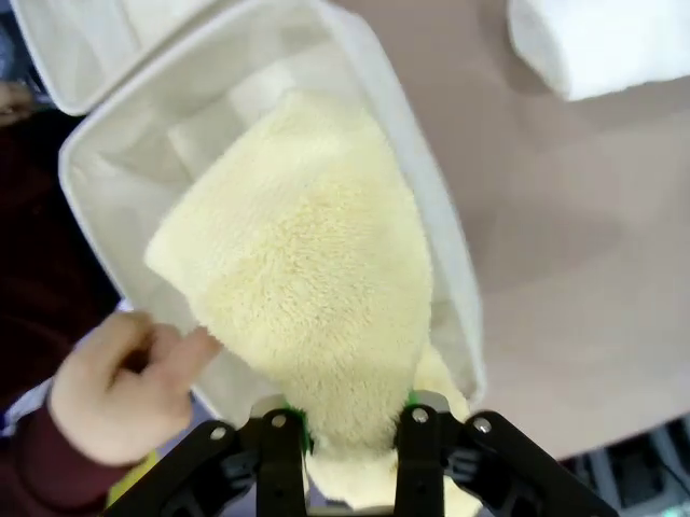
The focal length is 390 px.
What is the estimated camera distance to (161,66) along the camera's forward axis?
0.586 feet

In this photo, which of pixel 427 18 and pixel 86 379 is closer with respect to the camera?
pixel 86 379

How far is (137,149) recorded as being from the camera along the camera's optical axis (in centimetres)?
28.4

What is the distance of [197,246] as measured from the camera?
10.4 cm

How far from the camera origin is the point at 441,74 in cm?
27.9

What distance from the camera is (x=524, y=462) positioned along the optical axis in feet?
0.270

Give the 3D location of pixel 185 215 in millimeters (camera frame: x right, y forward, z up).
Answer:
(-45, 105, 14)

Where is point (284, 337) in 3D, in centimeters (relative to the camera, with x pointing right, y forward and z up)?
(-1.7, 10.9, -2.1)

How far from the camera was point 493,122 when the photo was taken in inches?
11.35

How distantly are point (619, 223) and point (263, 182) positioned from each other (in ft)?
1.119

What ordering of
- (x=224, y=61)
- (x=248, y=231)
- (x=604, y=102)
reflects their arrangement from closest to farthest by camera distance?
1. (x=248, y=231)
2. (x=224, y=61)
3. (x=604, y=102)

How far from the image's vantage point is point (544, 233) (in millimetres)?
321

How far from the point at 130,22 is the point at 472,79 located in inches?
12.80

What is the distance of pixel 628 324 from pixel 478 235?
21.0 cm

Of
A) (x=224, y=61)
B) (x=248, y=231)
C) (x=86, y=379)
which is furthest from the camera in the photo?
(x=224, y=61)

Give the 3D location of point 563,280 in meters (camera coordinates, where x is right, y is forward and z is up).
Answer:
(0.212, 0.338, -0.015)

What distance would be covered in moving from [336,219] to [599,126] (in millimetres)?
292

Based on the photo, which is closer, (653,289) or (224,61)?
(224,61)

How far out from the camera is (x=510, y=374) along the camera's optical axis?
0.399 m

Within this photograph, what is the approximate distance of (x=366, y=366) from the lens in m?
0.112

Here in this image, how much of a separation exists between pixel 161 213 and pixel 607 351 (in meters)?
0.476

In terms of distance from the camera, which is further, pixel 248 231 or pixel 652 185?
pixel 652 185

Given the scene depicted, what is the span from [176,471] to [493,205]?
0.312 meters
